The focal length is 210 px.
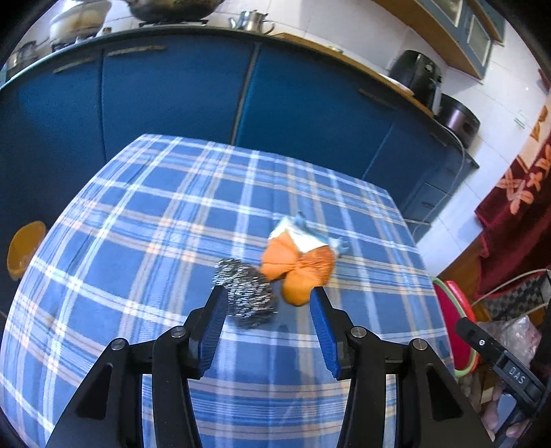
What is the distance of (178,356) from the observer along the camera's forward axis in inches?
2.44

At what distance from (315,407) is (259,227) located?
19.7cm

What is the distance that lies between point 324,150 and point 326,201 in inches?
13.37

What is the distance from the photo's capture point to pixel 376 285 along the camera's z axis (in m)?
0.237

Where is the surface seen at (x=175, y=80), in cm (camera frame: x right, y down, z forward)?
(-22.1, -35.9, 35.8)

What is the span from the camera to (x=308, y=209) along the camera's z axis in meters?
0.299

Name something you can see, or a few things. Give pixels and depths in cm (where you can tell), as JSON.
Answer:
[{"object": "metal kettle", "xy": [253, 21]}, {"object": "orange wrapper", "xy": [298, 267], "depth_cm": 19.2}, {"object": "steel scrubber", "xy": [246, 293], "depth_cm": 15.0}]

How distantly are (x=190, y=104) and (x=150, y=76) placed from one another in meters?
0.134

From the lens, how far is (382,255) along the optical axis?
0.277 meters

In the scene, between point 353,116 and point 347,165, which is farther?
point 347,165

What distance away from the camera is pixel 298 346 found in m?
0.165

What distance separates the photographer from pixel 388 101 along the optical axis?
0.475 metres

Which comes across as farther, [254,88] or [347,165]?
[347,165]

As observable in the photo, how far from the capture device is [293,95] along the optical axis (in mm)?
447

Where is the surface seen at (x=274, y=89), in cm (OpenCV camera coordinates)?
(1.0, -35.5, 42.9)

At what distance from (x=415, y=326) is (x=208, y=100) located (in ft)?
1.944

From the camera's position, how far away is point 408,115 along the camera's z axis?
0.513 meters

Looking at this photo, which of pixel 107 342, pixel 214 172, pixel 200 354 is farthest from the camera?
pixel 214 172
